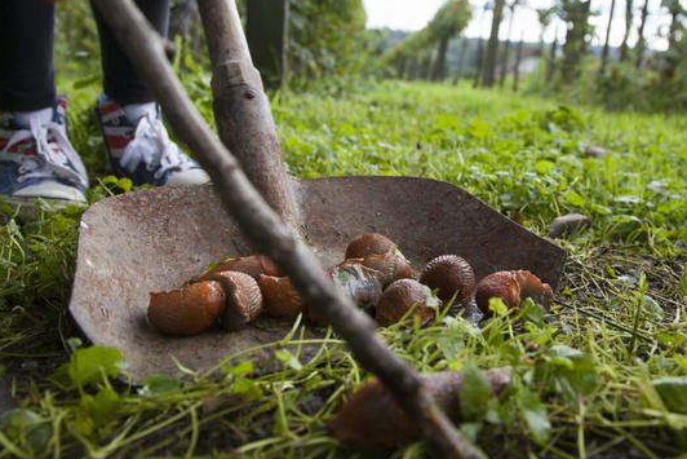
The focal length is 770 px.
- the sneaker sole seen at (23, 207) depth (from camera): 766 mm
